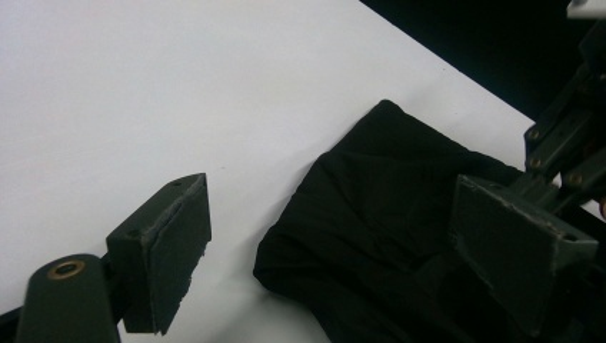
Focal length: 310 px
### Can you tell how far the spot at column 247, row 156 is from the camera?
approximately 7.7 inches

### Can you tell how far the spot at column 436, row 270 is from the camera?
approximately 7.0 inches

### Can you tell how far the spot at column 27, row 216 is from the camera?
approximately 5.2 inches

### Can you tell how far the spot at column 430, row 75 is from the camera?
approximately 15.1 inches

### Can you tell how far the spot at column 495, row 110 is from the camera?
approximately 14.8 inches

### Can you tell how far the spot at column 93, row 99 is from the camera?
approximately 7.3 inches

